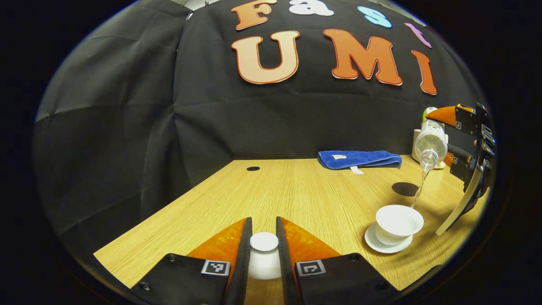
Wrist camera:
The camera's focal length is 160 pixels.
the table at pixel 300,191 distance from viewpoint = 41 centimetres
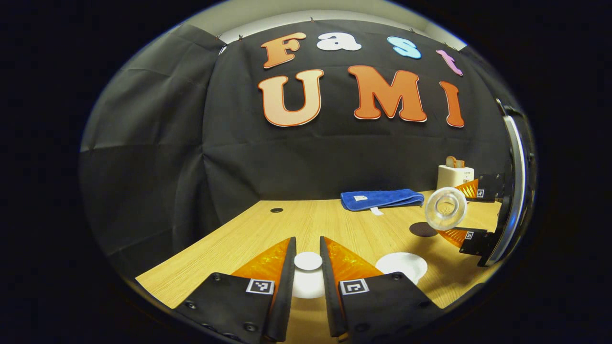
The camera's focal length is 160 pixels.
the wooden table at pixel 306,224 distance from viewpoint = 47 centimetres
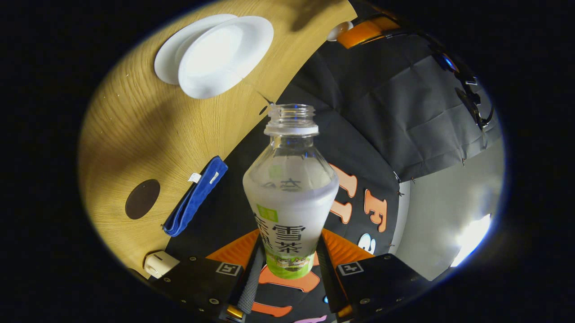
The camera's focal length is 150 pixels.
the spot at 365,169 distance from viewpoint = 87 centimetres
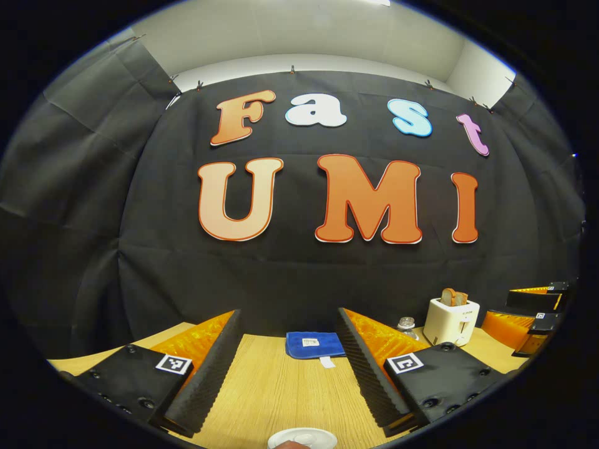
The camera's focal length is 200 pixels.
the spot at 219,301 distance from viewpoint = 59 centimetres
